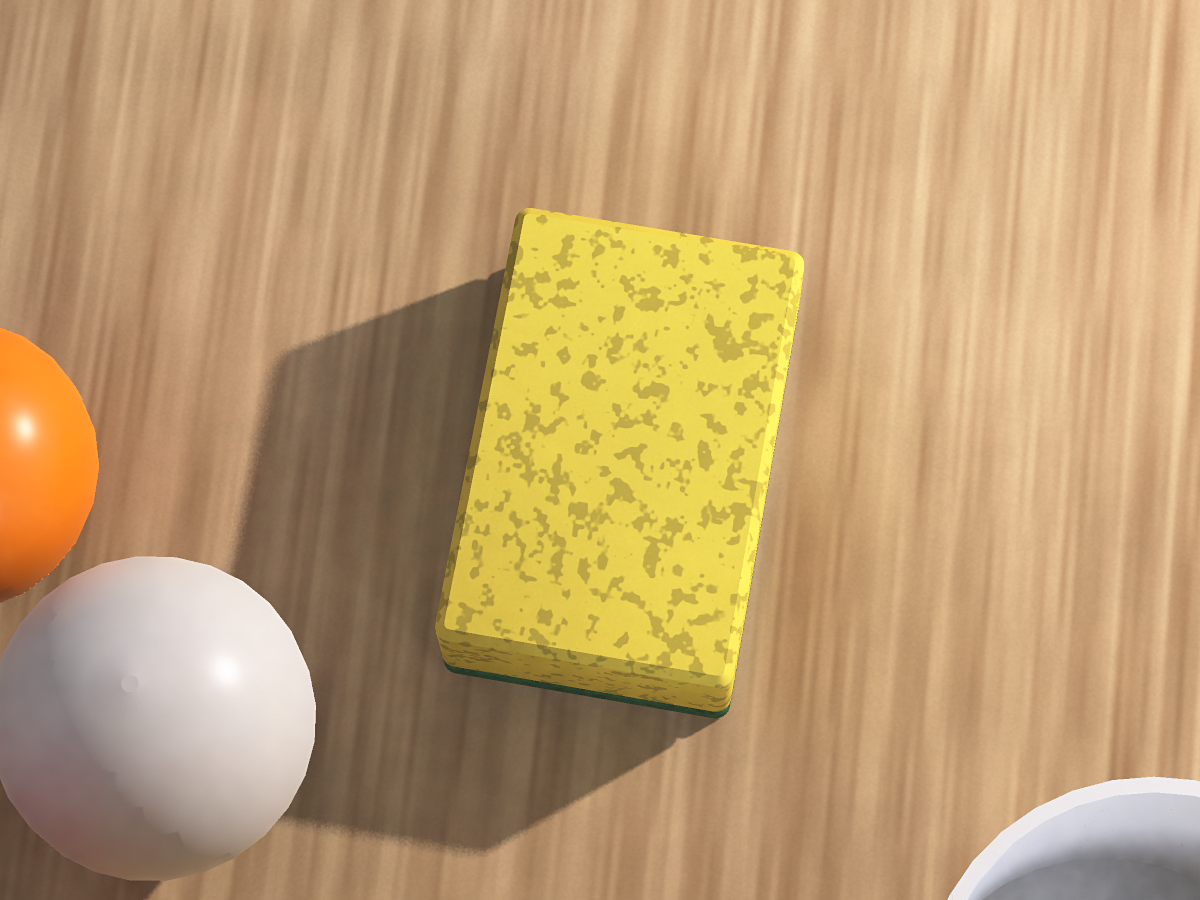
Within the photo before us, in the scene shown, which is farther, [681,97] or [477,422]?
[681,97]

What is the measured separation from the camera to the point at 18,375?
0.722m

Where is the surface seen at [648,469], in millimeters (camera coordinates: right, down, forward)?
(10, 4, 730)

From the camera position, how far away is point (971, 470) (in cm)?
76.6

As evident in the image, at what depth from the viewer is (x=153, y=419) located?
0.771m

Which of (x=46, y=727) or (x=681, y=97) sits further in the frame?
(x=681, y=97)

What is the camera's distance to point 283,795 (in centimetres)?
70.8

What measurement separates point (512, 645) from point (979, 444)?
0.390ft

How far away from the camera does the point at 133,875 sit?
70.7 centimetres

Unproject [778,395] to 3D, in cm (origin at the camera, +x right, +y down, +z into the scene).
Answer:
(3.8, -1.1, 73.6)

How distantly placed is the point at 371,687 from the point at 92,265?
116 mm

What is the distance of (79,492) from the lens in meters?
0.729

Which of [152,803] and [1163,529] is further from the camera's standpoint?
[1163,529]

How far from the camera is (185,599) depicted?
69.9 centimetres

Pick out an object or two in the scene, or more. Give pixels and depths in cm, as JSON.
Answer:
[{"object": "ball", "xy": [153, 718], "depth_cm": 68.6}]

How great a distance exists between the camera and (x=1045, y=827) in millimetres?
673

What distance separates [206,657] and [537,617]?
0.236 ft
